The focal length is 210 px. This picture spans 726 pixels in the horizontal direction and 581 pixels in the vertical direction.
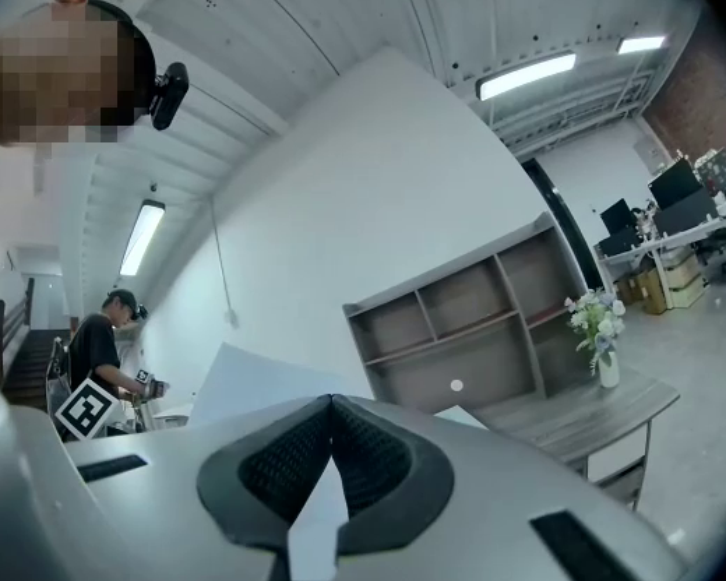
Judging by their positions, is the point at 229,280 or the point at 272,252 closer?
the point at 272,252

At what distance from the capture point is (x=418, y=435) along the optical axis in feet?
0.228

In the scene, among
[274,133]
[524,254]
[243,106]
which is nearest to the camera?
[524,254]

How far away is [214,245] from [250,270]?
2.086 feet

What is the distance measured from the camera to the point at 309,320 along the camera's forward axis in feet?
3.818

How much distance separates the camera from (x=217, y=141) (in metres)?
1.263

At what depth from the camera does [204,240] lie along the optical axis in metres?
1.701

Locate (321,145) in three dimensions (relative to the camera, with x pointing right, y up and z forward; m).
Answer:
(-0.242, 0.930, 1.188)

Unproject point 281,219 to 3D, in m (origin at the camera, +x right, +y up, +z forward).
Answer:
(-0.530, 0.471, 1.290)

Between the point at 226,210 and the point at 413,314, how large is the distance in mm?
1752

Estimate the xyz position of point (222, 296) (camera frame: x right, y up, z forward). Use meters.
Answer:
(-1.158, -0.048, 1.522)

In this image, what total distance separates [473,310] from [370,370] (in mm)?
502

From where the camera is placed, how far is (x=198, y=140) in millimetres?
1164

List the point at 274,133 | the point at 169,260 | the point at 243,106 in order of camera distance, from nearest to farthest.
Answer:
the point at 243,106 → the point at 274,133 → the point at 169,260

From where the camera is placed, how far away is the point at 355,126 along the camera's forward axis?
3.598ft

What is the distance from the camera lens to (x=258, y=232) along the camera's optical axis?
4.500 ft

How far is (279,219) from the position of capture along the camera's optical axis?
1292mm

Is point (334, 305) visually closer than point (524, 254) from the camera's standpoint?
No

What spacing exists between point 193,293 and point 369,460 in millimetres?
2420

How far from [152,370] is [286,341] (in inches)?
140.18

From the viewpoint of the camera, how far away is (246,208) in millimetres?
1451

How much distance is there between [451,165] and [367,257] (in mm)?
597
